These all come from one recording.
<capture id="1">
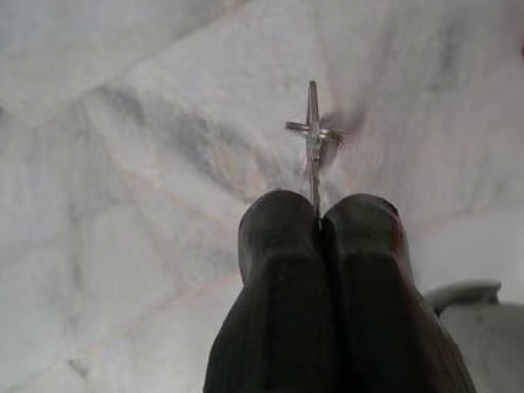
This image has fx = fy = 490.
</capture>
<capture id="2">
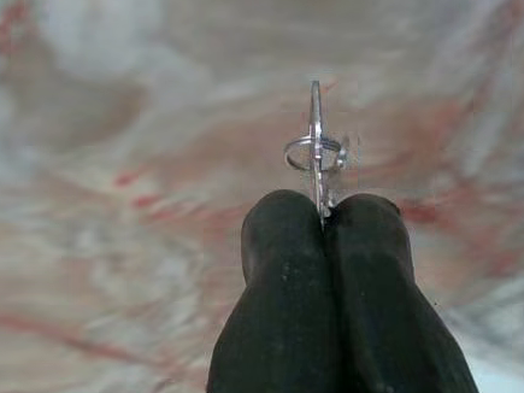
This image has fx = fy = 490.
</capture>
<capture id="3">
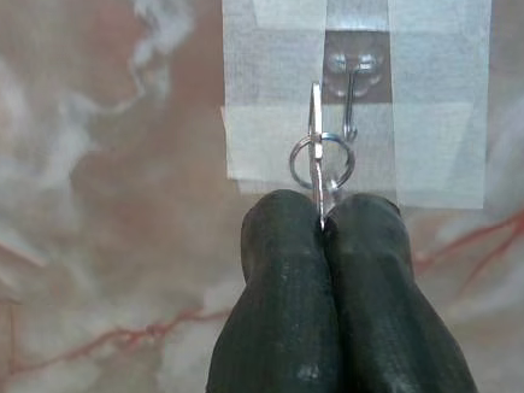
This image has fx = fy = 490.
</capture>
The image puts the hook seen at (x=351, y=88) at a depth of 17 centimetres.
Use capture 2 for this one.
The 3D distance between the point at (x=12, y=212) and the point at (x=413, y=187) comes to 27 centimetres.
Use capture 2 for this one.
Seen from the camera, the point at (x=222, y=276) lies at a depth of 38 centimetres.
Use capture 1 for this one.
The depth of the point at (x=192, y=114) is 68 centimetres.
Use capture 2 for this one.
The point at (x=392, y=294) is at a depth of 6 centimetres.
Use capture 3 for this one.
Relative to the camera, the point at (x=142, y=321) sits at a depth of 22 centimetres.
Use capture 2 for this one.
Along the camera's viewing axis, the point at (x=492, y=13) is 27 centimetres out.
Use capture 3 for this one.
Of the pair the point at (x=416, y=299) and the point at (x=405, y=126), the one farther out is the point at (x=405, y=126).
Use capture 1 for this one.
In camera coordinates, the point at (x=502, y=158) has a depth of 61 centimetres.
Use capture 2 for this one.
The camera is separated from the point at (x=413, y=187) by 37 centimetres.
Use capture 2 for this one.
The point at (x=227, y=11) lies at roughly 22 centimetres from the camera.
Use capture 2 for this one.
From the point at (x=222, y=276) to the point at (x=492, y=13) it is 26 centimetres.
